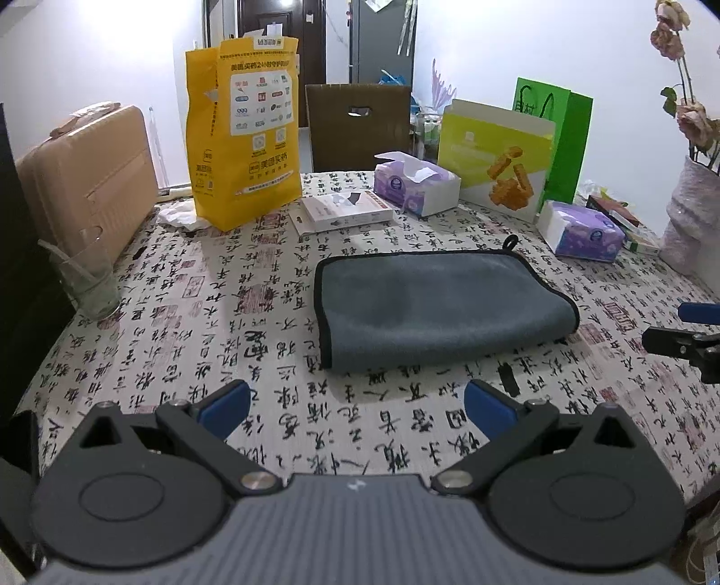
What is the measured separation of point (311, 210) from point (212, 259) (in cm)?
17.5

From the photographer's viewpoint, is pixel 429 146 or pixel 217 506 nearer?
pixel 217 506

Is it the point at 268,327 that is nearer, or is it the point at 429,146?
the point at 268,327

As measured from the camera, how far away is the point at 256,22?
3216 mm

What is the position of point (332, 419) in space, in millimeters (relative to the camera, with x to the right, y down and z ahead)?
(-22, 102, 274)

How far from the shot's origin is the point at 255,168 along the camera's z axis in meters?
0.474

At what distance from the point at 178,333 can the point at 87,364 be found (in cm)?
13.0

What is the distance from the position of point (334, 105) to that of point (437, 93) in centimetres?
141.7

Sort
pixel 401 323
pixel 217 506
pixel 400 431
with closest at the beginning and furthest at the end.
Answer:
pixel 217 506 < pixel 400 431 < pixel 401 323

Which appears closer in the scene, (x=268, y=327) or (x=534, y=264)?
(x=268, y=327)

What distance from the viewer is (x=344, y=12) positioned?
3.174 metres

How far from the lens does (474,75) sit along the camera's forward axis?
1.514 m

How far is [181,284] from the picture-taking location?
16.18 inches

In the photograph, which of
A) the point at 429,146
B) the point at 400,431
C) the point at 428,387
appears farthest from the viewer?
the point at 429,146

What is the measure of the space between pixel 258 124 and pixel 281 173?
111 mm

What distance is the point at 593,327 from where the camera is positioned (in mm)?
357

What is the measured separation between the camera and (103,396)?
0.881 feet

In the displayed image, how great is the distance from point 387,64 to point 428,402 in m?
3.168

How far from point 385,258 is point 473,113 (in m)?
0.343

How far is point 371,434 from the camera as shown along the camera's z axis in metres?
0.264

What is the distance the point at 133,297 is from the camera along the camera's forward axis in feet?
1.279

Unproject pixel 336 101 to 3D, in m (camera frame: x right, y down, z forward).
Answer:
(-0.081, -0.738, 1.095)

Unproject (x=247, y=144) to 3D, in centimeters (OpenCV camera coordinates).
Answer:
(-16.2, -22.9, 43.9)
